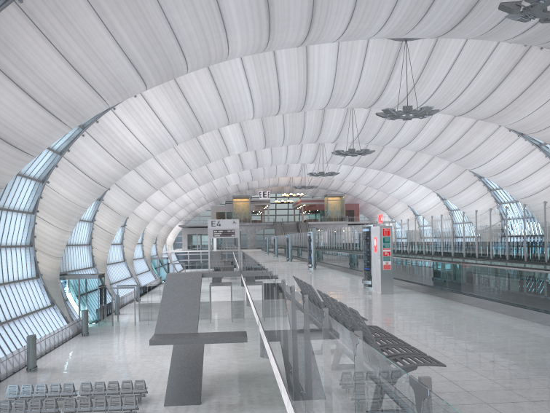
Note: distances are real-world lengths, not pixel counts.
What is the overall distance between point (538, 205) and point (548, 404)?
9357 millimetres

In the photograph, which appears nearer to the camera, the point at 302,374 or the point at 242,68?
the point at 302,374

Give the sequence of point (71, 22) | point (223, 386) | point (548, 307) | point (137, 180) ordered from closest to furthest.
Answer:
1. point (548, 307)
2. point (71, 22)
3. point (223, 386)
4. point (137, 180)

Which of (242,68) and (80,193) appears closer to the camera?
(242,68)

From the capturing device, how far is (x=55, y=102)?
2775 centimetres

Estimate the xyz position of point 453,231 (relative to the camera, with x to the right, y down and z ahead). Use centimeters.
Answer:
(541, 75, 1945)

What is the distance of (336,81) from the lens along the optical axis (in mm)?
45539

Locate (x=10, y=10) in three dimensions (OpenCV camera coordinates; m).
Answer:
(-9.42, -6.97, 23.57)

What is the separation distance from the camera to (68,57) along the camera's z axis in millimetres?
26115

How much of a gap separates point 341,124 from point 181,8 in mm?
39021

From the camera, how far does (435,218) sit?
21094 millimetres

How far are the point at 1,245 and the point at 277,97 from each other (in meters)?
20.8

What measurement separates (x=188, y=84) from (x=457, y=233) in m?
27.3

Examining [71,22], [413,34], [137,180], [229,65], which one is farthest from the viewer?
[137,180]

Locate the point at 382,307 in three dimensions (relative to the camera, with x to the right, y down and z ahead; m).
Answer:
(2.29, 2.16, 13.66)

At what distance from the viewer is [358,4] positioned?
28803mm

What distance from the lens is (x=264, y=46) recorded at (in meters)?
32.1

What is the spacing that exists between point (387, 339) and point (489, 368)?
1.52 metres

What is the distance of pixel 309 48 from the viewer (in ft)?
138

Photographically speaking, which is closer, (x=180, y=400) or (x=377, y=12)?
(x=180, y=400)

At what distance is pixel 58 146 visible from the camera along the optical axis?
4100 cm

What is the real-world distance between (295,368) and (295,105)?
4423 cm

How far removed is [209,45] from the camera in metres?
29.5
